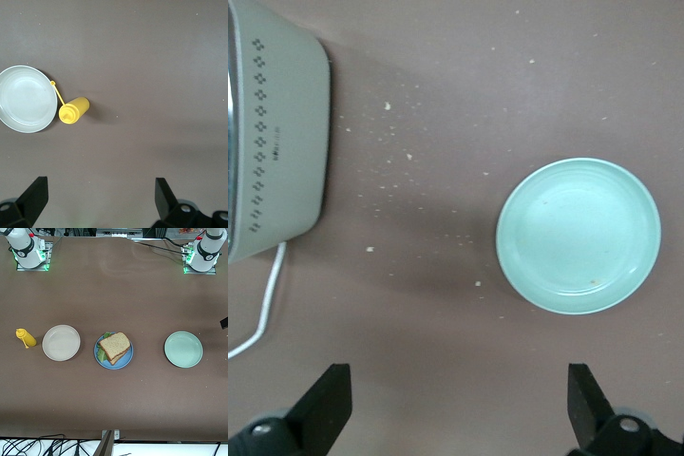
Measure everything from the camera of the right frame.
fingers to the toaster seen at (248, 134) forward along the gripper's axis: 15cm.
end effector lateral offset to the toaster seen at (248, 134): 18cm left.
